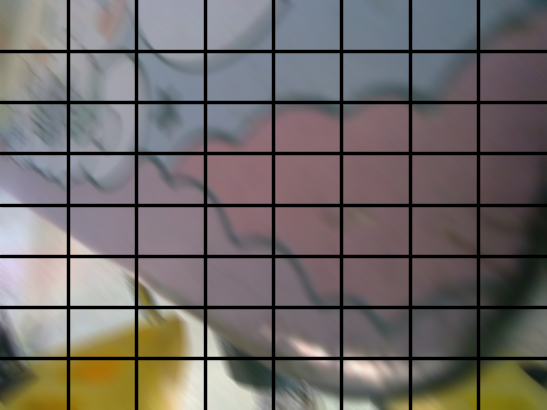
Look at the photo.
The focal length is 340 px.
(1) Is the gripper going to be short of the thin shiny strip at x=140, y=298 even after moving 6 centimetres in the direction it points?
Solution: Yes
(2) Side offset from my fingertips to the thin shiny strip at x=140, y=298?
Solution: 7.2 centimetres left
